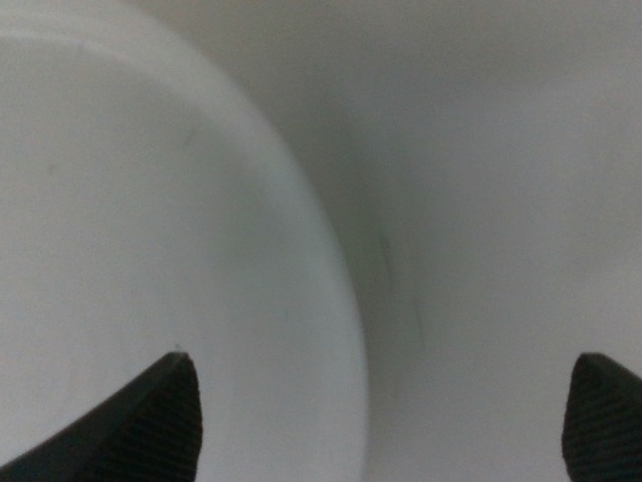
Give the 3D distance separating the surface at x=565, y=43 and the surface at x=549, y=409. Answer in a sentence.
The Euclidean distance from the surface at x=565, y=43 to the surface at x=549, y=409 measures 0.088 m.
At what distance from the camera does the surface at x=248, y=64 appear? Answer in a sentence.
The estimated depth of the surface at x=248, y=64 from the camera is 0.153 m.
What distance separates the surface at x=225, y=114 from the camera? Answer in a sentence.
Judging by eye, the surface at x=225, y=114 is 0.155 m from the camera.
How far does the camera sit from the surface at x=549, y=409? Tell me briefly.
The depth at the surface at x=549, y=409 is 0.147 m.
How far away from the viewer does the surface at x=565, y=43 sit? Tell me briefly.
The depth at the surface at x=565, y=43 is 0.144 m.
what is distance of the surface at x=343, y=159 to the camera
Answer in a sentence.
Along the camera's viewing axis, the surface at x=343, y=159 is 0.151 m out.
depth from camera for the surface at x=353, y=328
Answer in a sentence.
The surface at x=353, y=328 has a depth from the camera of 0.153 m.
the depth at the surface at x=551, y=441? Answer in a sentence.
Relative to the camera, the surface at x=551, y=441 sits at a depth of 0.147 m.
